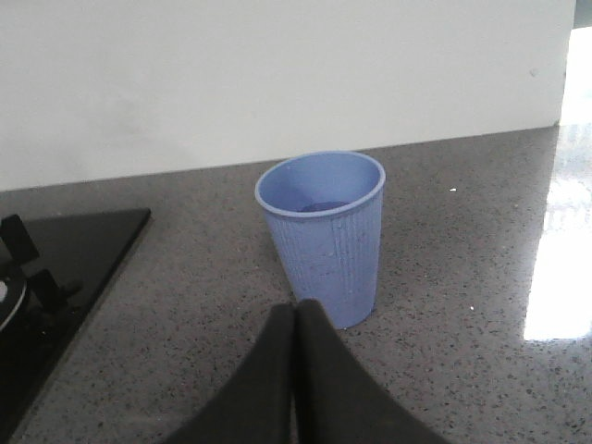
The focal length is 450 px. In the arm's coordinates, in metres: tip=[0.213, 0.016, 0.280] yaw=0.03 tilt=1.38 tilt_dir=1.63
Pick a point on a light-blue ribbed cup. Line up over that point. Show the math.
Light-blue ribbed cup: at (319, 199)
Where the gripper would land: below the picture
Offset right in the picture: about 0.003 m
Offset up in the picture: about 0.202 m
Picture right, in the arm's axes = (cos(yaw), sin(yaw)) = (cos(0.03), sin(0.03)) = (1.000, 0.030)
Picture up, in the arm's axes = (-sin(yaw), cos(yaw)) = (-0.030, 1.000)
Move = offset right * picture right + offset up * picture up = 0.003 * (1.000, 0.030) + 0.202 * (-0.030, 1.000) = (-0.003, 0.202) m
Goal = tip + move = (0.213, 0.016) + (-0.003, 0.202) = (0.210, 0.218) m
Length of the move = sqrt((-0.003)^2 + 0.202^2) = 0.202 m
Lined up to begin with (within 0.02 m)? 0.202 >= 0.02, so no
